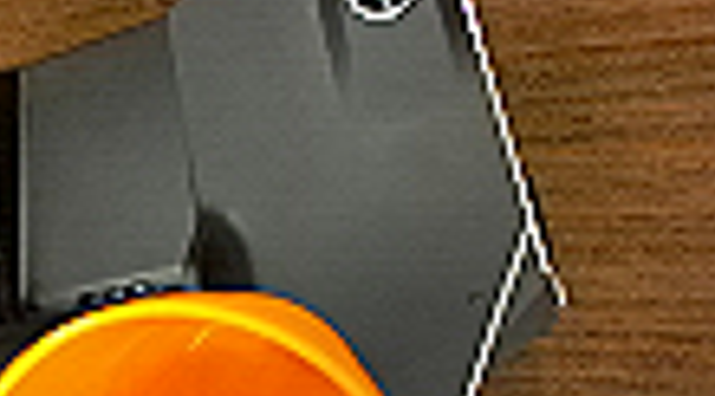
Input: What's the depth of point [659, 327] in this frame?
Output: around 597 mm
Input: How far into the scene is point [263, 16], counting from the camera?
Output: around 453 mm
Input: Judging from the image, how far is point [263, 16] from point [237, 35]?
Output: around 25 mm
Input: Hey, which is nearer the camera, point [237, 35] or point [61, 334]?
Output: point [61, 334]
